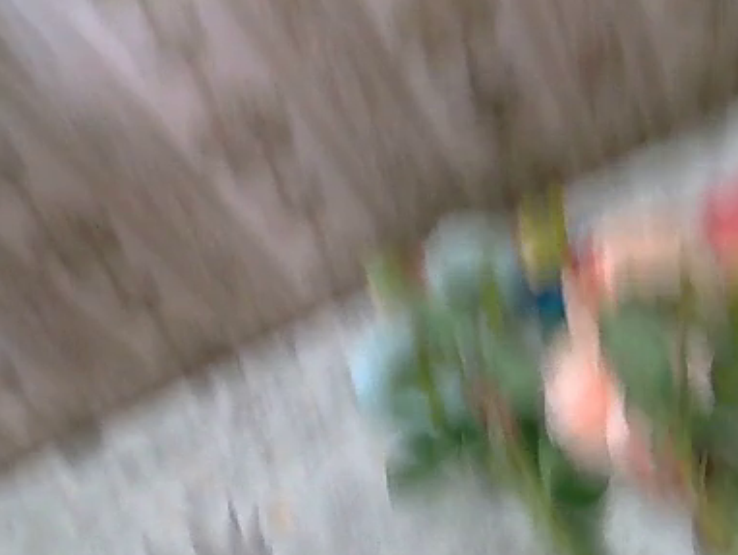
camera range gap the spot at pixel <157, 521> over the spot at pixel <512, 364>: 11.9 cm
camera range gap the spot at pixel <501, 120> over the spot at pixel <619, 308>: 15.3 cm
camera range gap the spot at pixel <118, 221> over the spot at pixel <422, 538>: 8.5 cm
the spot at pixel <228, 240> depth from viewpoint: 52.9 cm
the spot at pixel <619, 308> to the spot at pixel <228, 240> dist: 28.0 cm
